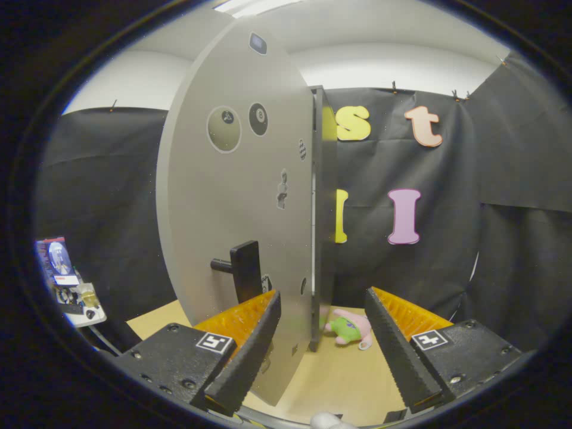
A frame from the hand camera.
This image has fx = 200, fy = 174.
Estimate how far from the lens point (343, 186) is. Its depth is about 923mm.
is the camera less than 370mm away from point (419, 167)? No
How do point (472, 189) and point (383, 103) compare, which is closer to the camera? Point (472, 189), by the look of it.
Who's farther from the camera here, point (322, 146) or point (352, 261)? My answer is point (352, 261).
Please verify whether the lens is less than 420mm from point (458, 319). No
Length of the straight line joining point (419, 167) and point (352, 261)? Estimated: 648mm.
